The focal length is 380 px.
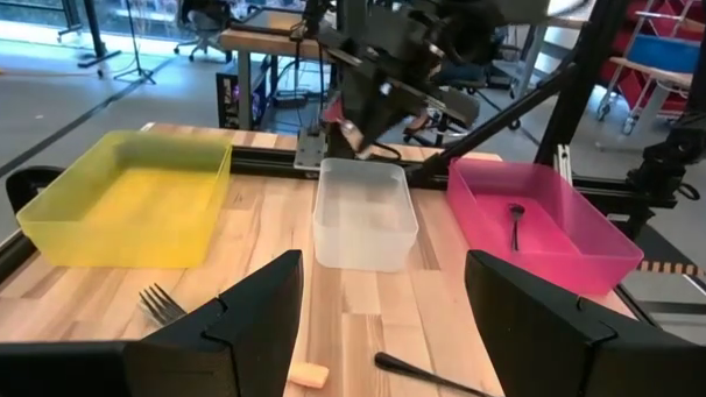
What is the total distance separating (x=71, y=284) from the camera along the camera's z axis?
0.394 m

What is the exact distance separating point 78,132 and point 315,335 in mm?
2789

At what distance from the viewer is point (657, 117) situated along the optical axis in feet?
11.149

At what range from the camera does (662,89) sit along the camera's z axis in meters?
3.197

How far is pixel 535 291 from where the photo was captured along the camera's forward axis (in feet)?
0.255

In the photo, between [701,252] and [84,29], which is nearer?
[701,252]

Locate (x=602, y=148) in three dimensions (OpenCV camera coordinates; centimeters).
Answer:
(217.5, -43.6, 327.9)

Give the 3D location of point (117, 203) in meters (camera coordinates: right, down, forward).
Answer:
(-0.332, 0.007, 0.525)

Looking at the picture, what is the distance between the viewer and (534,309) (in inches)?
2.89

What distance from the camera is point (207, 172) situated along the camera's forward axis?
0.627 m

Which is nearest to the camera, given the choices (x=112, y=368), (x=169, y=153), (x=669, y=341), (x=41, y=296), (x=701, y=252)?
(x=112, y=368)

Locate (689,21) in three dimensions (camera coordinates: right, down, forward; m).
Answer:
(2.835, -1.495, 3.197)

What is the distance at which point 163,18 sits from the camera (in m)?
3.886

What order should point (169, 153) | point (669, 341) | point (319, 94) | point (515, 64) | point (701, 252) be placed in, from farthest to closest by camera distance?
point (515, 64) → point (319, 94) → point (701, 252) → point (169, 153) → point (669, 341)

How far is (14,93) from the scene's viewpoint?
111.50 inches

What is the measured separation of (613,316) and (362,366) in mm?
323

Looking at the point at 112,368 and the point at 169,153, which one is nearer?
the point at 112,368

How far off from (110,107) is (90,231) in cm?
302.2

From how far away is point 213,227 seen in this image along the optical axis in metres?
0.506

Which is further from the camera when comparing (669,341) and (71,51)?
(71,51)

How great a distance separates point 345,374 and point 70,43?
4899mm

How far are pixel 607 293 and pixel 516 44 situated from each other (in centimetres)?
391.2

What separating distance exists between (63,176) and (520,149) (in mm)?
3026
